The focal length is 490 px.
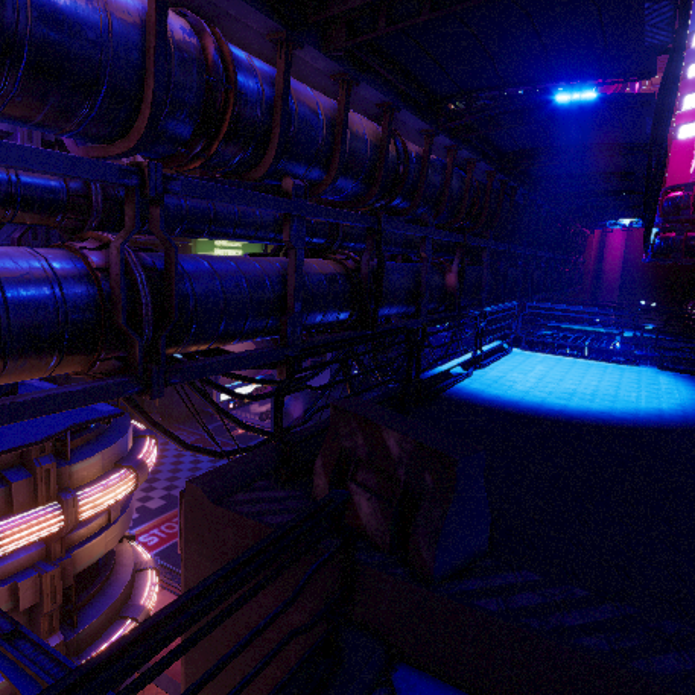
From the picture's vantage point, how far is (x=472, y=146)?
12.6 metres

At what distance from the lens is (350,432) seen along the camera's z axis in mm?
4153

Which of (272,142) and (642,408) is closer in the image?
(272,142)

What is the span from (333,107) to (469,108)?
3.03 m

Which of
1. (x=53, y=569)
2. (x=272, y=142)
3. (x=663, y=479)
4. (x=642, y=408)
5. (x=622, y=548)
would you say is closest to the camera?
(x=622, y=548)

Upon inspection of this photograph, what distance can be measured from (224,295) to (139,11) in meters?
3.22

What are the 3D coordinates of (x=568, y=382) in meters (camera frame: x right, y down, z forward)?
(4.28, 0.66, 9.10)

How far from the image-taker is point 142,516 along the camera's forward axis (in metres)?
29.8

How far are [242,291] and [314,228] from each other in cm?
285

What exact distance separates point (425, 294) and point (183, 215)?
6.36 m

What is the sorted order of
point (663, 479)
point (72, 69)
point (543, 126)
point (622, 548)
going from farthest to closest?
point (543, 126), point (663, 479), point (72, 69), point (622, 548)

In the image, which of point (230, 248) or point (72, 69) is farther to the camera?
point (230, 248)

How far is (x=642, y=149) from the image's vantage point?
12.8m

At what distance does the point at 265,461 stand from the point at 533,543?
261cm

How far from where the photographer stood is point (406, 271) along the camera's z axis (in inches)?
462

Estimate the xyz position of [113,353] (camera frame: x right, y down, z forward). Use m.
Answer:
(-2.52, 0.05, 5.52)

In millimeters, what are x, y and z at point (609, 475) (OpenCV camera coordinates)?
(2840, 1373, 5087)

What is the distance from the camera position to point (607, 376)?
9.77 metres

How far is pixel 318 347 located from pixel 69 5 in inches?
150

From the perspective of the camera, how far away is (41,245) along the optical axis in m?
11.1

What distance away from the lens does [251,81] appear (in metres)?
6.43

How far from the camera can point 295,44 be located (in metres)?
6.61

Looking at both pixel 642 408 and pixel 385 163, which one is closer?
pixel 642 408
